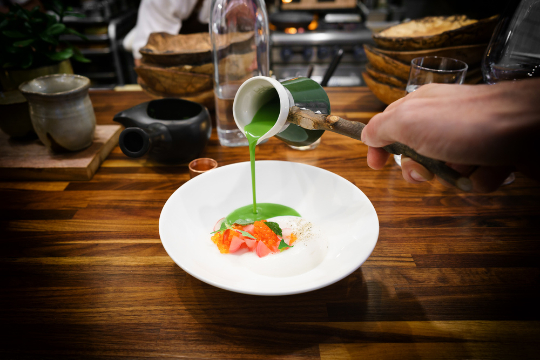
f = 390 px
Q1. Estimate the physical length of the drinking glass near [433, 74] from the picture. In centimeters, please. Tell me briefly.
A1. 16.8 centimetres or so.

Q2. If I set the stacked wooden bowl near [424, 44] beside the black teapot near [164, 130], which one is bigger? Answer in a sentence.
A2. The stacked wooden bowl wins.

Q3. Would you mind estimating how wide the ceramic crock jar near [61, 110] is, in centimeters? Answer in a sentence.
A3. It's about 11.8 centimetres across.

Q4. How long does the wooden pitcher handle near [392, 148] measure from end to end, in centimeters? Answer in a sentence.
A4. I make the wooden pitcher handle near [392, 148] about 20.7 centimetres.

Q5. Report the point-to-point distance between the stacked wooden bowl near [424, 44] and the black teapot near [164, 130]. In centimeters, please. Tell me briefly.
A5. Looks like 42.5 centimetres.

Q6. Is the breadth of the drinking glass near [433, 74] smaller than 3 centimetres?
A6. No.

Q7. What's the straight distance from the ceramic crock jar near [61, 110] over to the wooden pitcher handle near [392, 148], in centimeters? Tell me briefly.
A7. 44.5 centimetres or so.

